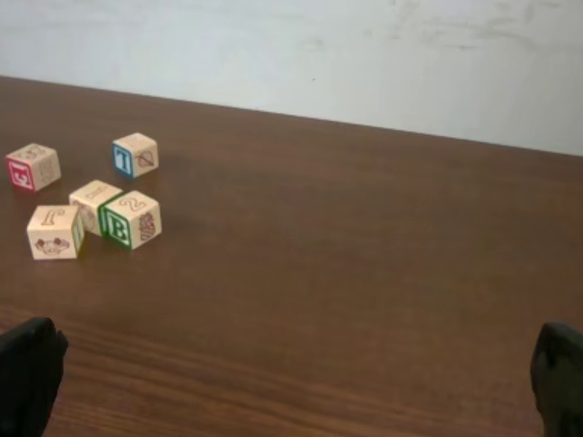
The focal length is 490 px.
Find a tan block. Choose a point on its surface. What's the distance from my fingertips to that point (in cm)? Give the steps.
Where the fingertips would meet: at (293, 344), depth ~ 9.5 cm
Tan block: at (55, 229), depth ~ 35.3 cm
Ahead = object depth - fingertip depth = 35.3 - 9.5 = 25.8 cm
Right of the fingertips ~ -17.3 cm
Down from the fingertips ~ 1.2 cm
Straight-line distance = sqrt(ahead**2 + right**2 + down**2) = sqrt(25.8**2 + (-17.3)**2 + 1.2**2) = 31.1 cm
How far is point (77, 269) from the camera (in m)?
0.359
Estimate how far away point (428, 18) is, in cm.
55.6
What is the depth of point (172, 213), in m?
0.430
